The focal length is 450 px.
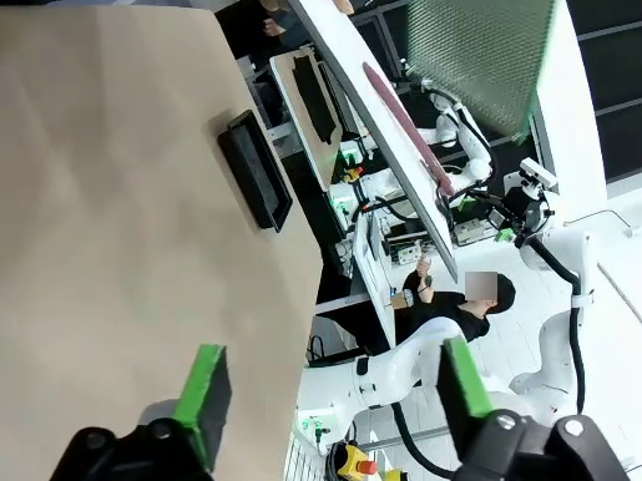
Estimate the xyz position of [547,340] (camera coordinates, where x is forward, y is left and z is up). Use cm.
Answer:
(97.4, -54.2, -24.4)

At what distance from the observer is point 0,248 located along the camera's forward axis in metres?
0.252

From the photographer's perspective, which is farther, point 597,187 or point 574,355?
point 597,187

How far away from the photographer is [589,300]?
2.865ft

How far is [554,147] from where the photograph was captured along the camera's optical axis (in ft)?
13.710

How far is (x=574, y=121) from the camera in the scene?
4.016 m

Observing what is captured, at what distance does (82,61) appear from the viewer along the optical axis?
1.268 feet

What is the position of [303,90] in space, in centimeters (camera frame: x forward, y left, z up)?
(201.3, 8.4, 69.3)

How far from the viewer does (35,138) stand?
1.008 feet

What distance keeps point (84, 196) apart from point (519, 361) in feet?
13.105

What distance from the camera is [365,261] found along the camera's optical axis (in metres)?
2.122

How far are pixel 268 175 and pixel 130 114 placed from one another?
35.9cm

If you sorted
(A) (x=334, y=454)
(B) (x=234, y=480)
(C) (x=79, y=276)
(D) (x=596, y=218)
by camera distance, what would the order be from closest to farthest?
1. (C) (x=79, y=276)
2. (B) (x=234, y=480)
3. (A) (x=334, y=454)
4. (D) (x=596, y=218)

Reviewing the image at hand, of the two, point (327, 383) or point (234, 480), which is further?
point (327, 383)

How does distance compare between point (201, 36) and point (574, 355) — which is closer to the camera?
point (201, 36)

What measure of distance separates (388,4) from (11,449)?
4.685 m

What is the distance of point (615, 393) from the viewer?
2.516 meters

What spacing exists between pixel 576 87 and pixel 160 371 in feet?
15.432

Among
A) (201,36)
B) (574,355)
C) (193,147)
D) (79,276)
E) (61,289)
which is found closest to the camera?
(61,289)

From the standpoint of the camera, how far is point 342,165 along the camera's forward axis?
2402mm

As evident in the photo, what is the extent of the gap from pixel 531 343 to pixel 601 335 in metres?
0.883

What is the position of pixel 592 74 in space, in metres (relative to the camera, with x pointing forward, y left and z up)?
(3.756, -2.721, 1.669)

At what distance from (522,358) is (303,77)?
10.020 ft
